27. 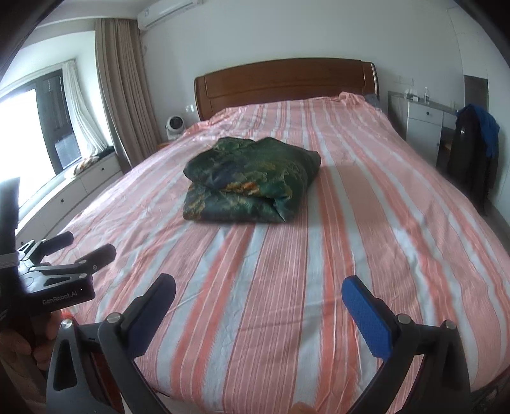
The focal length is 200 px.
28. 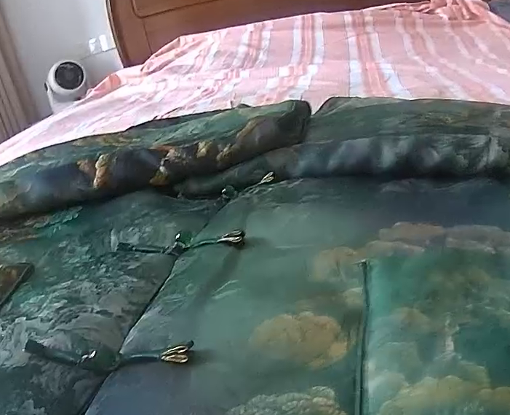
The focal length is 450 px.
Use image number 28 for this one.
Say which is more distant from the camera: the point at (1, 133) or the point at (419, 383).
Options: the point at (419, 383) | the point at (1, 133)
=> the point at (1, 133)
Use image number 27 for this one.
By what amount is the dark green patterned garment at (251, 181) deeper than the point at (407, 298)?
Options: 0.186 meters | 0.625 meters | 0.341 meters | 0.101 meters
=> 0.186 meters
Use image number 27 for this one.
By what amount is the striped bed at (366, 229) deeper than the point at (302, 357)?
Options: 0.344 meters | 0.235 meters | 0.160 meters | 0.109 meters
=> 0.160 meters
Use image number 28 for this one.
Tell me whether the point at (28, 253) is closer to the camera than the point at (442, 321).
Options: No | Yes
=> No
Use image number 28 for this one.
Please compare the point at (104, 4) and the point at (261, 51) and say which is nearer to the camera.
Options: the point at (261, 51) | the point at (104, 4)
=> the point at (261, 51)
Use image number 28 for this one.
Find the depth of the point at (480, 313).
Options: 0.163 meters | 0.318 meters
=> 0.163 meters
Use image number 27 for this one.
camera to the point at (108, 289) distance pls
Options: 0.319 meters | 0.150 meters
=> 0.319 meters
